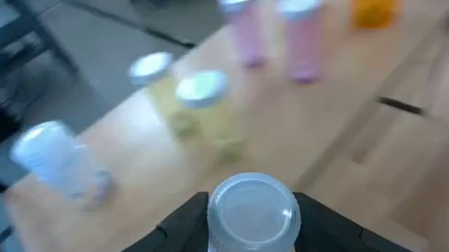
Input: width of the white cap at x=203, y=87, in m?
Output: My estimate is 0.029 meters.
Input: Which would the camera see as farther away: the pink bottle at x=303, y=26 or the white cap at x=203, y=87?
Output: The farther one is the pink bottle.
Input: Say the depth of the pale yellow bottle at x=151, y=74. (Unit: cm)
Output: 18.3 centimeters, roughly.
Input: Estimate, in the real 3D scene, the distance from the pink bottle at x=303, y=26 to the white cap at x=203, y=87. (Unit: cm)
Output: About 9.9 centimeters apart.
